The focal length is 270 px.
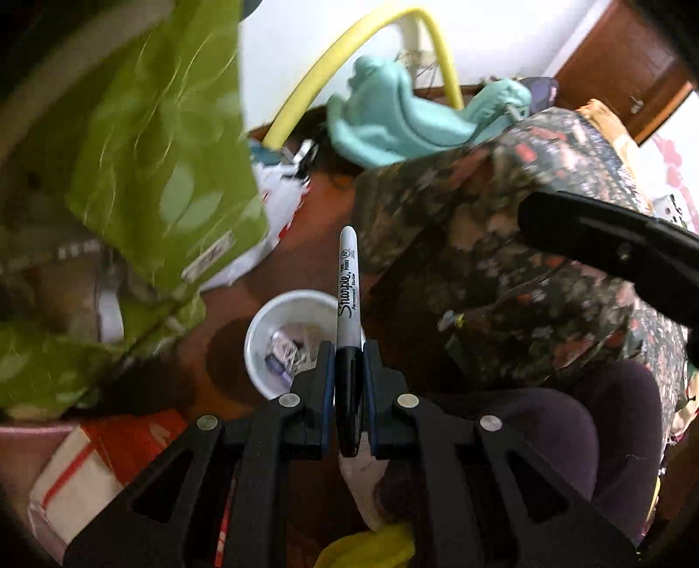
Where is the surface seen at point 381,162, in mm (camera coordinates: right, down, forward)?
(90, -337, 703)

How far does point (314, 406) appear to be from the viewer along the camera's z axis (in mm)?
77

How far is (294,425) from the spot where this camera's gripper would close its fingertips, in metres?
0.06

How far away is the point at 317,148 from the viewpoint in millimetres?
760

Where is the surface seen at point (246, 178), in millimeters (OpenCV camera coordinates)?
(-85, -85, 198)

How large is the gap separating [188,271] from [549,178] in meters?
0.36

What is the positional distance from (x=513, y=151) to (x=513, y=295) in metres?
0.17

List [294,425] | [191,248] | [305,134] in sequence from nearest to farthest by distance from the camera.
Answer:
[294,425]
[191,248]
[305,134]

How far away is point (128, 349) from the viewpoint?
8.82 inches

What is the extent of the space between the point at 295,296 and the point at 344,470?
0.38 meters

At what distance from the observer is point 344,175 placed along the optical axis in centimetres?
76.3

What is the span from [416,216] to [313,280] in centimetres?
37.6

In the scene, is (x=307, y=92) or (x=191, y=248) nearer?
(x=191, y=248)

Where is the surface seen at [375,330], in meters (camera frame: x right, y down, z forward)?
(0.062, 0.117, 0.633)

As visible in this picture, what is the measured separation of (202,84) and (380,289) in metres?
0.56

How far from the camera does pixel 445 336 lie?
0.67 m

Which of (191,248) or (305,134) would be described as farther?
(305,134)

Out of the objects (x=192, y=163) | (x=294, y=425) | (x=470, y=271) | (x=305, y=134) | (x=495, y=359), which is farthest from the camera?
(x=305, y=134)

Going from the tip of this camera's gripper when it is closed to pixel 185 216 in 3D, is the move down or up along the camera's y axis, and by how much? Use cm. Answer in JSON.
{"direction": "up", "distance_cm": 8.2}

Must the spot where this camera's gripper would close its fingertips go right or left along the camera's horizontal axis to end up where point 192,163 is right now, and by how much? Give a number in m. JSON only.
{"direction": "left", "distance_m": 0.100}

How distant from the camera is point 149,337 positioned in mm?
411

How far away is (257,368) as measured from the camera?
40.0cm

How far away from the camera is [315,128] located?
78.6 cm

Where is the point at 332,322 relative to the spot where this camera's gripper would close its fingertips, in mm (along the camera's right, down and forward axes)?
(-31, 39, 355)

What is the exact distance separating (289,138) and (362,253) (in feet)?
1.89

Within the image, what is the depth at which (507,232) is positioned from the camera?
0.26 meters

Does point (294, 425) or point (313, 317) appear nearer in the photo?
point (294, 425)
